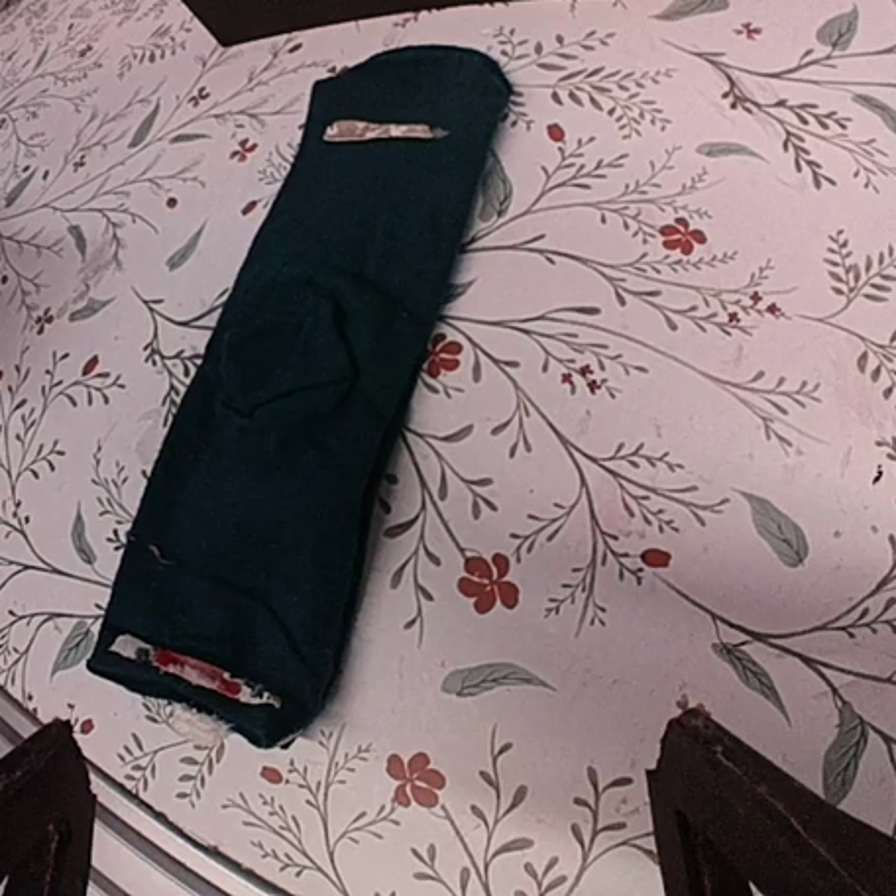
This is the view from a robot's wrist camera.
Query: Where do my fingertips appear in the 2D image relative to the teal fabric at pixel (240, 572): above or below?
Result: below
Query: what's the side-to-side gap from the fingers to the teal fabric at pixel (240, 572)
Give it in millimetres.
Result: left 40
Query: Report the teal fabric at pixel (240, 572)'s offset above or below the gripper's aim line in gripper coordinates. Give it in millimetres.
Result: down 45
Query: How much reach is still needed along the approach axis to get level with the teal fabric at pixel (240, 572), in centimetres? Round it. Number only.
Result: 10
